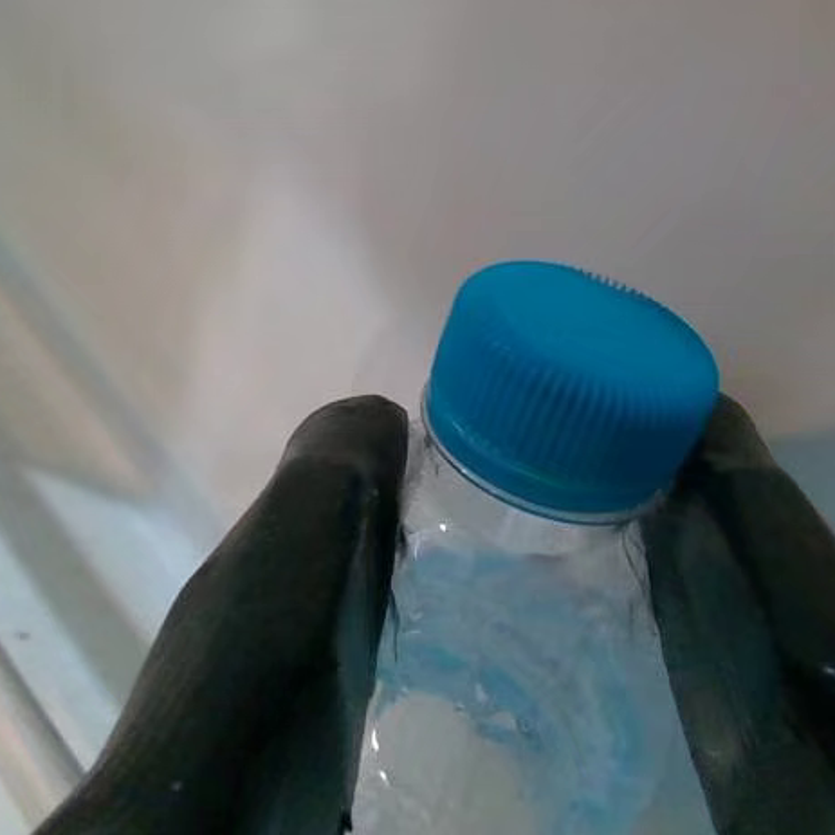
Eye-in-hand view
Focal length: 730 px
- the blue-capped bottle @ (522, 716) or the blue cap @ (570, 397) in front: The blue cap
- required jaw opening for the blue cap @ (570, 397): 28 millimeters
